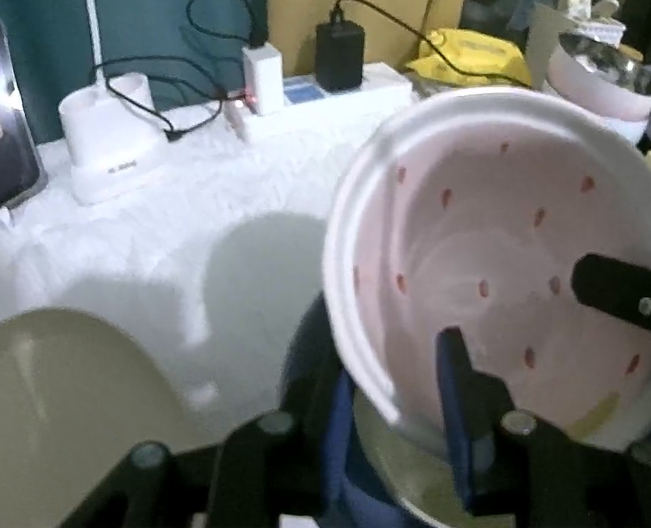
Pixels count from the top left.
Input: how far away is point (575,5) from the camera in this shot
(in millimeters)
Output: Close to 364 millimeters.
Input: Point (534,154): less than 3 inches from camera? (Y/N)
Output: N
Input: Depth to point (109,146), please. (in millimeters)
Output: The depth is 348 millimeters.
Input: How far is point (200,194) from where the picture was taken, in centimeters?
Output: 34.0 centimeters.
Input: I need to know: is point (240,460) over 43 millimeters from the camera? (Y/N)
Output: Y
